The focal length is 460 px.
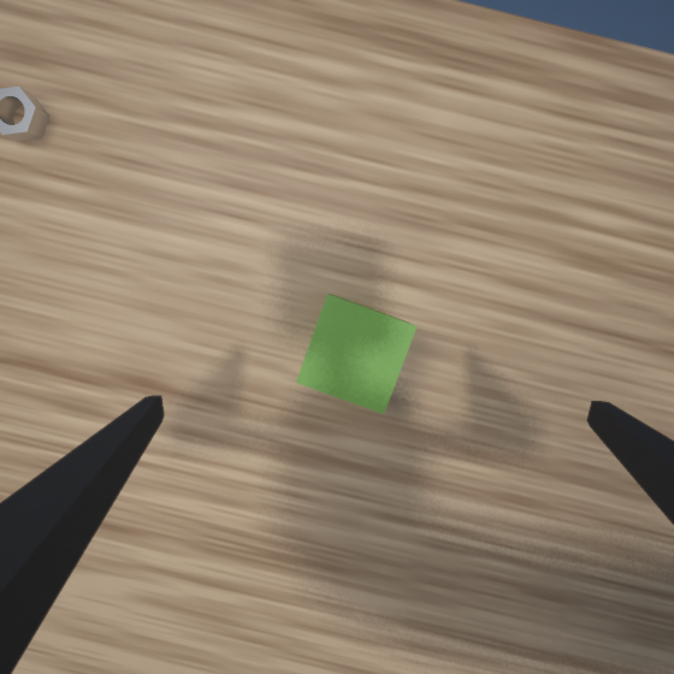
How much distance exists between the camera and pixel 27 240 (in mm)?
220

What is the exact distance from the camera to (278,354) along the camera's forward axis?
22.3cm

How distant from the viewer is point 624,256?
216 mm

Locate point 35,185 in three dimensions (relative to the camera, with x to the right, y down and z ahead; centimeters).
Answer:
(-14.1, -7.1, 21.7)

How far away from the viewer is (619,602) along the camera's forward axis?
0.762ft

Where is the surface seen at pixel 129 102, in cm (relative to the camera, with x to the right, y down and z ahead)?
(-9.5, -10.7, 21.3)

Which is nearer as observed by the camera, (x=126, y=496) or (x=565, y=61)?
(x=565, y=61)

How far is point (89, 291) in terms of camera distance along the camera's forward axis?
0.727 ft

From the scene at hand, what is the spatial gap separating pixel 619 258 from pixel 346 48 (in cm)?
15.8

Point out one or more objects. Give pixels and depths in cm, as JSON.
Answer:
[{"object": "cube", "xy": [356, 353], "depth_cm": 18.4}, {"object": "nut", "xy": [31, 119], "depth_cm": 20.5}]

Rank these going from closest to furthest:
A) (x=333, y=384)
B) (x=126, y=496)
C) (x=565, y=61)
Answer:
(x=333, y=384), (x=565, y=61), (x=126, y=496)

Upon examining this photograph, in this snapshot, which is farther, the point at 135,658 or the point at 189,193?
the point at 135,658

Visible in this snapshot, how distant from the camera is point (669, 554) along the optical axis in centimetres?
22.9

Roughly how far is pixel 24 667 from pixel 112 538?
0.086 m

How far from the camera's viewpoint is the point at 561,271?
21.7 centimetres

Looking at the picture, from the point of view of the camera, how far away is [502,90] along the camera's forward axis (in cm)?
21.0

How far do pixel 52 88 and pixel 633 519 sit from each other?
34.3 centimetres

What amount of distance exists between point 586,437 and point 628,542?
5.8 cm
